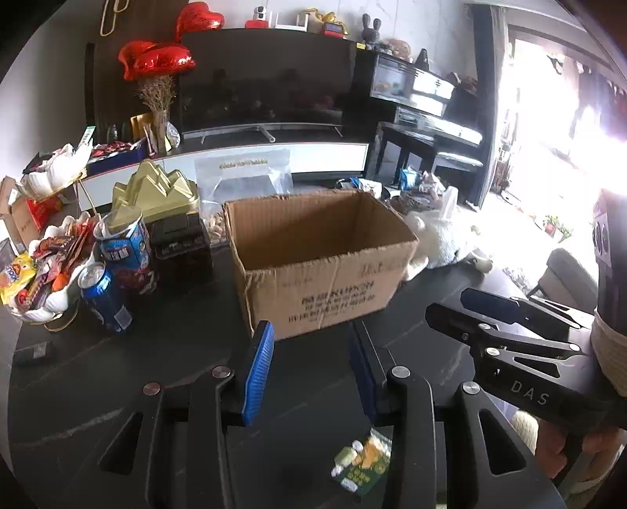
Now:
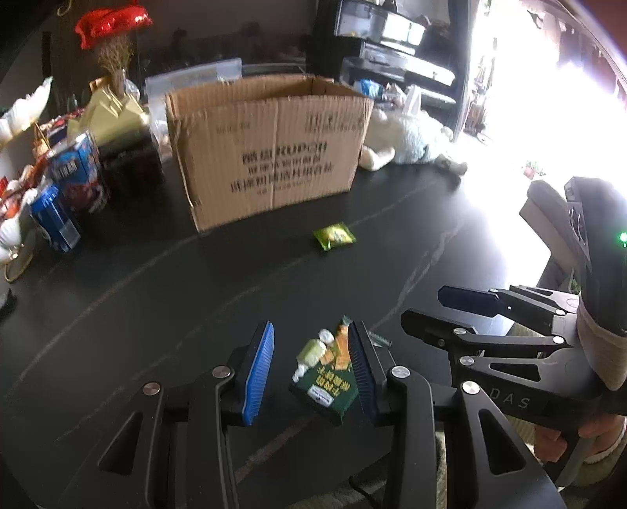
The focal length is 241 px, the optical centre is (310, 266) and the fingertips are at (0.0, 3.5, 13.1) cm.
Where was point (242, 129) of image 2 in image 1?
[305, 282]
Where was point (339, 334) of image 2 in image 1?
[366, 444]
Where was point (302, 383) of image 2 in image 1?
[338, 477]
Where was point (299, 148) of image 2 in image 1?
[350, 289]
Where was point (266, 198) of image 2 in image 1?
[316, 323]
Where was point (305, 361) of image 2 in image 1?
[341, 463]
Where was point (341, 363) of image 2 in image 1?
[366, 464]
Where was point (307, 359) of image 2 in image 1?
[342, 462]
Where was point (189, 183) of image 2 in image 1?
[254, 319]
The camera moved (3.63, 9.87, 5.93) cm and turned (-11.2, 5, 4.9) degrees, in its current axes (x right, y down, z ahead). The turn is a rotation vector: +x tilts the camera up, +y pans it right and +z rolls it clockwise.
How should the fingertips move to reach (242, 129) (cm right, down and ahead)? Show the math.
Same point in image 1: (305, 282)
Lens distortion: too large to triangulate
Depth ≈ 19.6 cm
Right of the camera ≈ -6.4 cm
Down from the camera ≈ -13.0 cm
Offset = (right, down, depth) - fingertips = (-6.4, -13.0, 19.6) - (0.0, 3.5, 13.1) = (-6.4, -16.5, 6.5) cm
Would closing now pinch that exact spot? no
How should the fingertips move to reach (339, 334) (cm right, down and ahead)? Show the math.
Same point in image 1: (366, 444)
Lens distortion: too large to triangulate
Depth ≈ 20.6 cm
Right of the camera ≈ 2.5 cm
Down from the camera ≈ 6.1 cm
Offset = (right, down, depth) - fingertips = (2.5, 6.1, 20.6) - (0.0, 3.5, 13.1) = (2.5, 2.6, 7.5) cm
Would closing now pinch that exact spot? no
